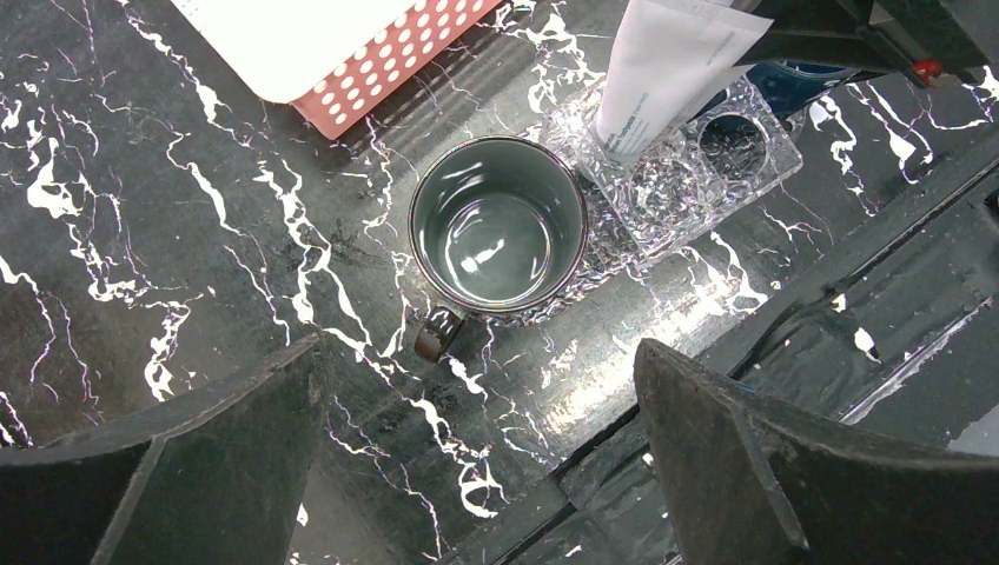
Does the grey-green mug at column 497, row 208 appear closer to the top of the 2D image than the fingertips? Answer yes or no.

yes

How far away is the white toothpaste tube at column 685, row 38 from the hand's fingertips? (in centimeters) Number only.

14.1

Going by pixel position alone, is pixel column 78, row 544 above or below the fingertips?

below

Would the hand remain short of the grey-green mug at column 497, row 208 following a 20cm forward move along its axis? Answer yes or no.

no

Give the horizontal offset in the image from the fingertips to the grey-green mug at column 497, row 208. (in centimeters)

right: 0.7

